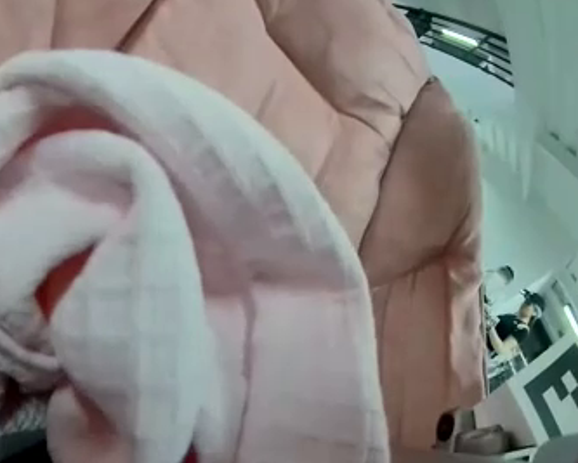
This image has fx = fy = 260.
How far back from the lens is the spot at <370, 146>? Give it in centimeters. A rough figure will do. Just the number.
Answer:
35
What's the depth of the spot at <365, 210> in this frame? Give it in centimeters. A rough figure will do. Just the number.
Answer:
35
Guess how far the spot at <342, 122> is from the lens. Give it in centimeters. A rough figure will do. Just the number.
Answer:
32
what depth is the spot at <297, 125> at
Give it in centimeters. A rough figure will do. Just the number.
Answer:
27
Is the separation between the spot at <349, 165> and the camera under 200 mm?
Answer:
No.
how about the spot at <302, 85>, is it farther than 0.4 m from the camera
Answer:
No.
